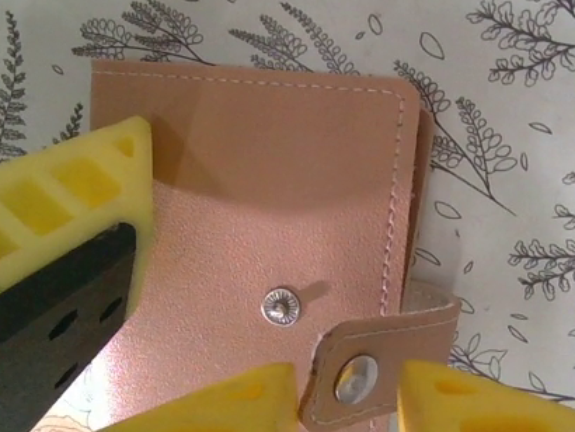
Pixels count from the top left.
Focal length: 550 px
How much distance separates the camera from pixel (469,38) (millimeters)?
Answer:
From the viewpoint of this photo, pixel (469,38) is 111 millimeters away.
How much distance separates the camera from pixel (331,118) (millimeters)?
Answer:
From the viewpoint of this photo, pixel (331,118) is 113 millimeters away.
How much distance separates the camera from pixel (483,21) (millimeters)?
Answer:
From the viewpoint of this photo, pixel (483,21) is 110 millimeters away.
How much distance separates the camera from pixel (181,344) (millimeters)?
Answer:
From the viewpoint of this photo, pixel (181,344) is 136 millimeters away.
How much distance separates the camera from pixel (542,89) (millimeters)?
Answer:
From the viewpoint of this photo, pixel (542,89) is 110 millimeters away.
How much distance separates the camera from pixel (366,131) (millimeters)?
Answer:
From the viewpoint of this photo, pixel (366,131) is 112 millimeters away.
